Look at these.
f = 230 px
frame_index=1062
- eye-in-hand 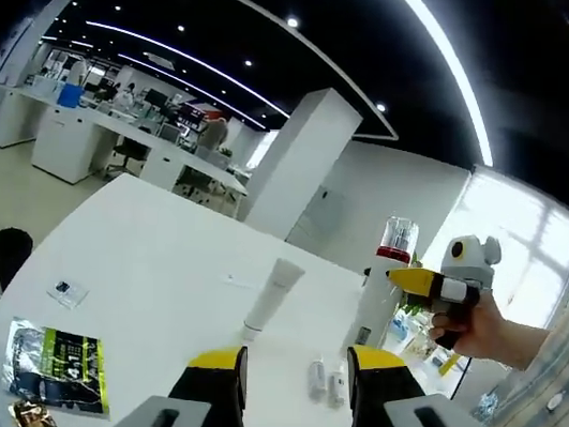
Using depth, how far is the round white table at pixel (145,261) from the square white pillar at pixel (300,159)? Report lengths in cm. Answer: 255.6 cm.
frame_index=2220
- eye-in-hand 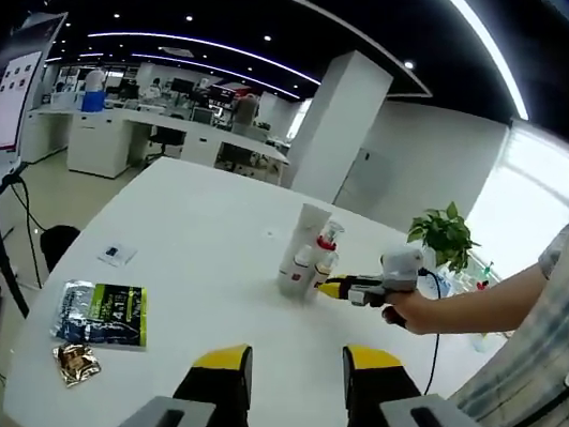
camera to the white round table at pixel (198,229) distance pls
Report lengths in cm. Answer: 54.4 cm.
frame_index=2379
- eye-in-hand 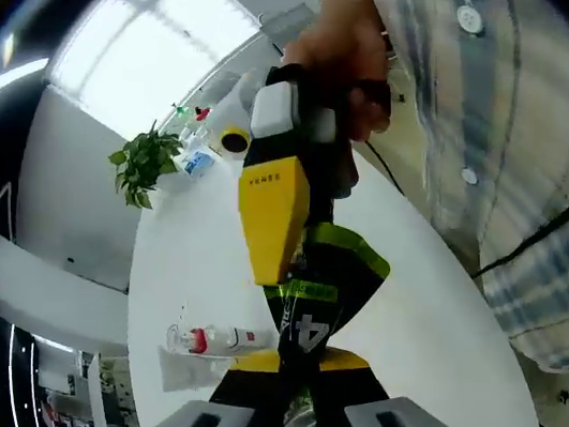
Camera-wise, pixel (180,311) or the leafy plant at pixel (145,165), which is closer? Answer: Pixel (180,311).
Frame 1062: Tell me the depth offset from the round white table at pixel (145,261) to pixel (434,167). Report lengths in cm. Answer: 205.6 cm.
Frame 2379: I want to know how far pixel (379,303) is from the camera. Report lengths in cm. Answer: 27.3 cm.
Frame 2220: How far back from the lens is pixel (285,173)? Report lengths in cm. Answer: 312.1 cm.
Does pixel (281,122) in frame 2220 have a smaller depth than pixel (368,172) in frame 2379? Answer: No.
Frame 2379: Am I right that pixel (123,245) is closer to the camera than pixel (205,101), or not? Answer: No.
